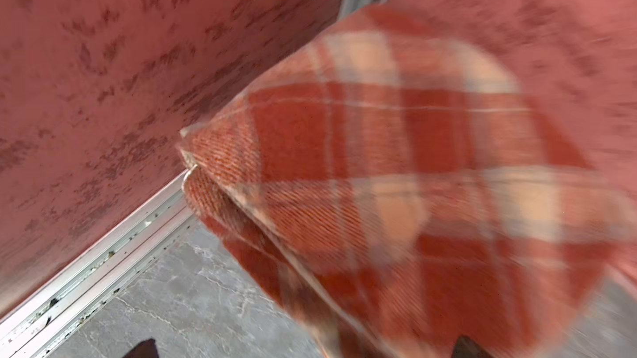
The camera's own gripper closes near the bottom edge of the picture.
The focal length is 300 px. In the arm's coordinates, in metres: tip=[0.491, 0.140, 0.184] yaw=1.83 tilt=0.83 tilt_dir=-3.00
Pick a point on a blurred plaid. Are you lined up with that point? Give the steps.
Blurred plaid: at (411, 197)
Going straight down, the gripper lands at: (274, 324)
Offset right in the image ≈ 0.068 m
Offset up in the image ≈ 0.067 m
Image right, in the arm's axes = (cos(yaw), sin(yaw)) = (cos(1.83), sin(1.83)) = (-0.256, 0.967)
Image up, in the arm's axes = (-sin(yaw), cos(yaw)) = (-0.967, -0.256)
Move = offset right * image right + offset up * image up = 0.068 * (-0.256, 0.967) + 0.067 * (-0.967, -0.256) = (-0.082, 0.049) m
New position = tip + move = (0.491, 0.140) + (-0.082, 0.049) = (0.409, 0.189) m
Length of the move = sqrt((-0.082)^2 + 0.049^2) = 0.096 m
Lined up (within 0.02 m)? 0.096 >= 0.02, so no
